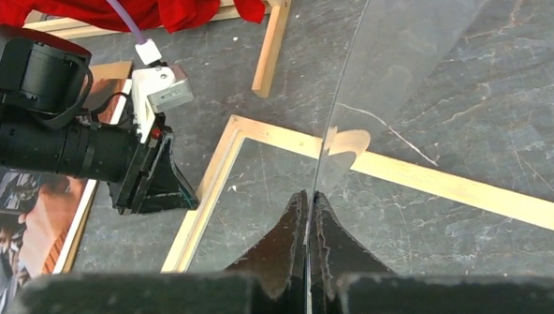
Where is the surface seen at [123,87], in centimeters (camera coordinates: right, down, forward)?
(-23.9, -10.9, 66.0)

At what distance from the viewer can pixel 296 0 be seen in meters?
0.567

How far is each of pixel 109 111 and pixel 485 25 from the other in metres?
0.549

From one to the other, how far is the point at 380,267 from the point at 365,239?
1.145ft

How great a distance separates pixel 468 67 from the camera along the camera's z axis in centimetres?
42.3

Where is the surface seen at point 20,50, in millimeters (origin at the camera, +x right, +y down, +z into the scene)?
(-196, -82, 327)

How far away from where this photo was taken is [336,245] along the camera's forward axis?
3.64 inches

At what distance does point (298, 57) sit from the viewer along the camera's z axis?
20.91 inches

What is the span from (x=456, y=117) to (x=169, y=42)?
45.4cm

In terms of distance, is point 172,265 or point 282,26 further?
point 282,26

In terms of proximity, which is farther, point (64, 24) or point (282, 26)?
point (64, 24)

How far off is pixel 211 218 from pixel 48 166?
19.1cm

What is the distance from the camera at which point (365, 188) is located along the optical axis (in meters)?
0.432

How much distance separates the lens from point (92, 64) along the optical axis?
72.6 cm

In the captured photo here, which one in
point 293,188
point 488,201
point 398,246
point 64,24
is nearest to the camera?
point 488,201

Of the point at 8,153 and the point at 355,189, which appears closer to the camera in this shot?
the point at 8,153

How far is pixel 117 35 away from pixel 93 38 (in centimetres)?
5.8

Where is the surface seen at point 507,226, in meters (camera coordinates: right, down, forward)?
(0.215, 0.065, 0.357)

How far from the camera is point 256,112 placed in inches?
20.96

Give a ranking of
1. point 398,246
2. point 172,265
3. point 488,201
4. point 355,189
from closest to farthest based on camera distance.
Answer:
point 488,201 < point 398,246 < point 355,189 < point 172,265

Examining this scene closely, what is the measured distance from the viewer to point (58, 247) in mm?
606

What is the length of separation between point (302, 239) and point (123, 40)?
698 millimetres

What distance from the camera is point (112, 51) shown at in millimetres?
711
